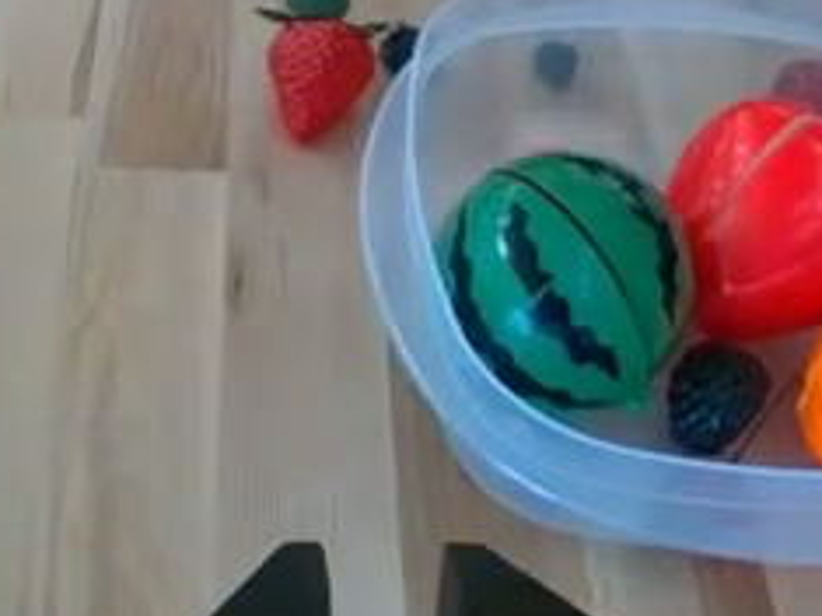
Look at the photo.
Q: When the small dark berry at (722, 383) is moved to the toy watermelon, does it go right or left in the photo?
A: Left.
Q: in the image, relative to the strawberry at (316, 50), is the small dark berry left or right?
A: Right.
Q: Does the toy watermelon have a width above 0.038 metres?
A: Yep.
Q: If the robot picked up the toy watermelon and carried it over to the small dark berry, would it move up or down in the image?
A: Down.
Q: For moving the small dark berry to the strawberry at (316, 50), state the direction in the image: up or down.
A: Up.
